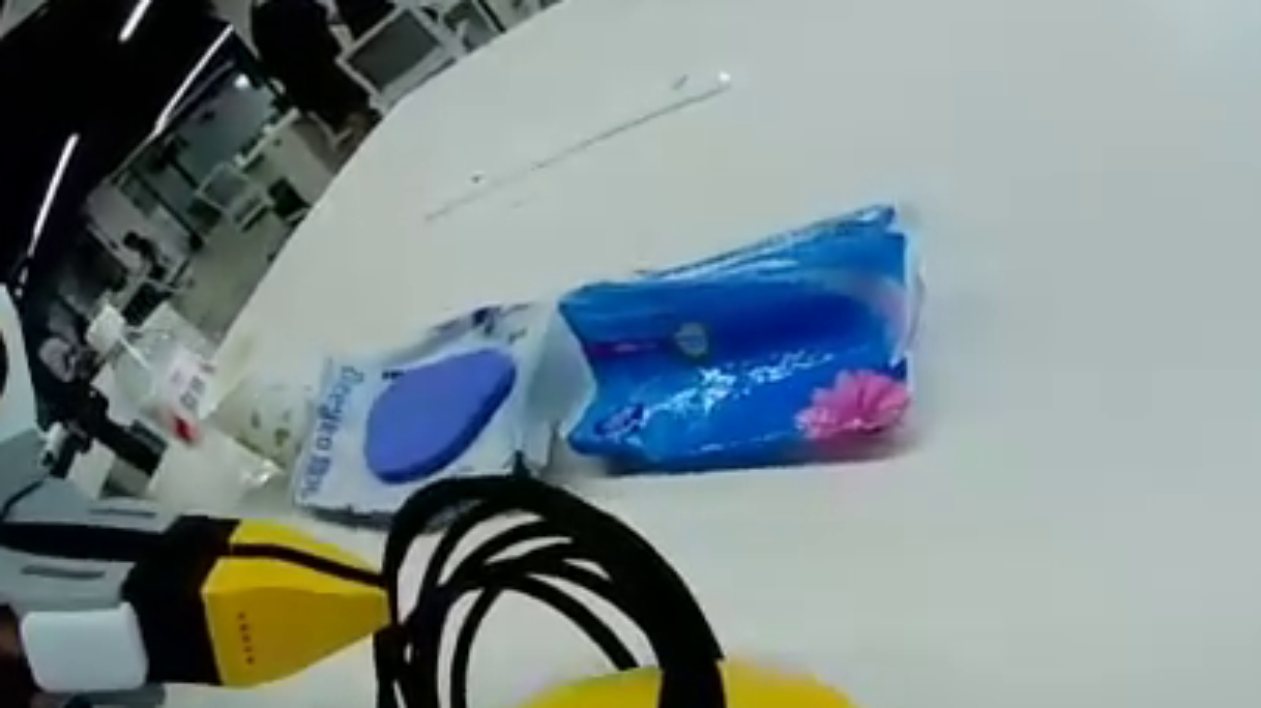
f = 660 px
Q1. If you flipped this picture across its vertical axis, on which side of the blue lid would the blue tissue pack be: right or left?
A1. Left.

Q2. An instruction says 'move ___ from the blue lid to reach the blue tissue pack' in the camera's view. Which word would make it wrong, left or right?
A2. Left.

